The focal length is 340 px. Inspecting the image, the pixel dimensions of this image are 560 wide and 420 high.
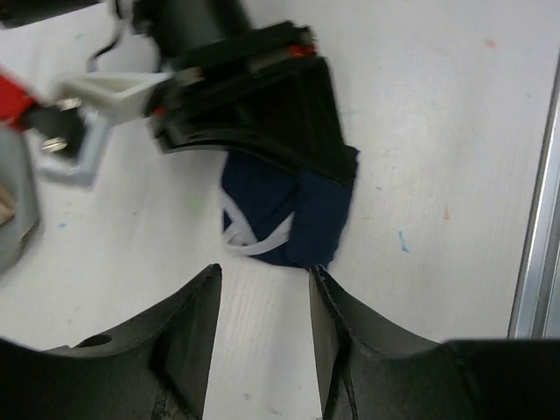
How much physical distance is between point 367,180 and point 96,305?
233 mm

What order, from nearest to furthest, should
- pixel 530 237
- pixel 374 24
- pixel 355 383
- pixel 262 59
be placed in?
1. pixel 355 383
2. pixel 262 59
3. pixel 530 237
4. pixel 374 24

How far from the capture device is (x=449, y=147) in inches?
9.83

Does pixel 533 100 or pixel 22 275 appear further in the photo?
pixel 22 275

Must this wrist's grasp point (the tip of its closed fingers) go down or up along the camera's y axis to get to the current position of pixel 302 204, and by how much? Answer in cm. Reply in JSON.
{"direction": "up", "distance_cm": 3.0}

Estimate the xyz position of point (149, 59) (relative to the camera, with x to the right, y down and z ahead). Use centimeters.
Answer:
(-11.2, -12.5, 27.7)

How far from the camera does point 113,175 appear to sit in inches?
10.80

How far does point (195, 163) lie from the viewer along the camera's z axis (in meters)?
0.268

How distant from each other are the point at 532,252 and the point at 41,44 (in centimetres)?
42.3

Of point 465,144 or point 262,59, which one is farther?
point 465,144

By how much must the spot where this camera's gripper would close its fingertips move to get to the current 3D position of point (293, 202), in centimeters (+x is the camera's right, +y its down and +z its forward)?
(1.4, -3.2, 10.1)

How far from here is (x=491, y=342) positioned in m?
0.034

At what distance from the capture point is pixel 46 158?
0.146 metres

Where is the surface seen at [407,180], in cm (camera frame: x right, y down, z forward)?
(9.0, -2.4, 25.1)

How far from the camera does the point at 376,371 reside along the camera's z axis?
49mm

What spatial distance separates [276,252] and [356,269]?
60 mm

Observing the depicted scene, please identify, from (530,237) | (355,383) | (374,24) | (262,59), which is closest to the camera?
(355,383)

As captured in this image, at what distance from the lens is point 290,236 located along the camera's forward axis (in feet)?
0.785

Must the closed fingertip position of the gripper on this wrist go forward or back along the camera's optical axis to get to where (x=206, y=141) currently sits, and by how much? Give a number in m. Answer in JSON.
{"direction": "forward", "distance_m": 0.062}

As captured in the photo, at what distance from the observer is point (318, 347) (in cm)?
11.1

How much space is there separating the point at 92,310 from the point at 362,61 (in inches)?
11.33

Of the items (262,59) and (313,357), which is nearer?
(262,59)

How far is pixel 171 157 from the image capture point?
270mm

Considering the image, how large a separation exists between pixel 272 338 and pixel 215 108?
0.554ft

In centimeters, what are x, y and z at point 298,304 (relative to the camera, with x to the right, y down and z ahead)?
(1.0, 6.8, 25.4)

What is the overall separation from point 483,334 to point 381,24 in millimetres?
242

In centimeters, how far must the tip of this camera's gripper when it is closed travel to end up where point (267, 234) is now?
10.8
